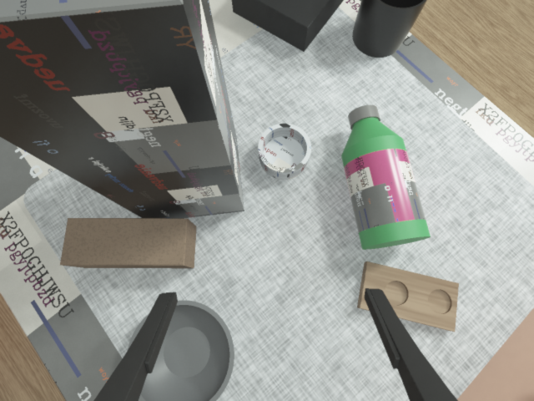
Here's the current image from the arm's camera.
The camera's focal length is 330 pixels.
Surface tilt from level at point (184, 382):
32°
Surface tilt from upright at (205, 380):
53°
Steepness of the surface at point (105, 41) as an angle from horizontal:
90°
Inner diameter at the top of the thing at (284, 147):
4.5 cm
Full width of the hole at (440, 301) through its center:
2.2 cm
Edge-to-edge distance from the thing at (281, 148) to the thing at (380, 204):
3.1 cm
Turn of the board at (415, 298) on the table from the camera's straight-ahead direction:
76°
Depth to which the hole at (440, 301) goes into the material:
0.3 cm
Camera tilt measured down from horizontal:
75°
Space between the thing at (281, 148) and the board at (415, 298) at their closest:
11.1 cm
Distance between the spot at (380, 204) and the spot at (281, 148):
12.5 cm
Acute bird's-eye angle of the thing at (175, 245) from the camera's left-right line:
0°
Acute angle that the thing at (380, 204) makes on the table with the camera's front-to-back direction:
8°
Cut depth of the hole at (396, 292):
0.4 cm
